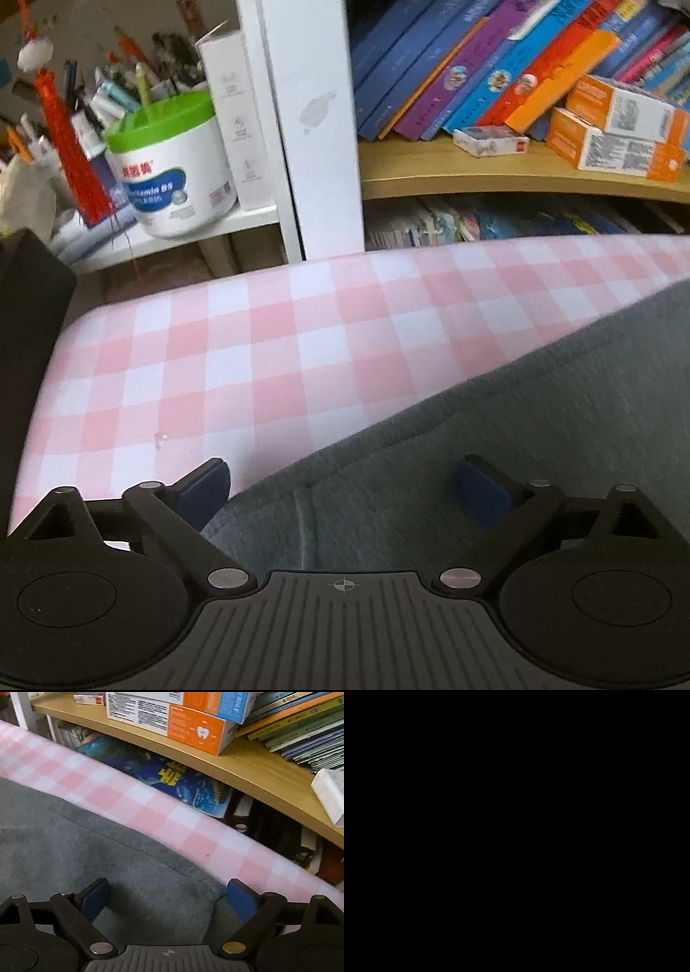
1. Give the 3D distance separating the small red-and-white box near x=88, y=699 and the wooden bookshelf near x=279, y=772.
around 26.5 cm
2. Can you tell how far the small red-and-white box near x=88, y=699 is from the camera?
around 26.4 cm
3. Give the 3D distance separating the white charger block near x=338, y=798 and the spot at x=36, y=779.
around 31.3 cm
4. Camera distance of the wooden bookshelf near x=279, y=772?
around 19.6 cm
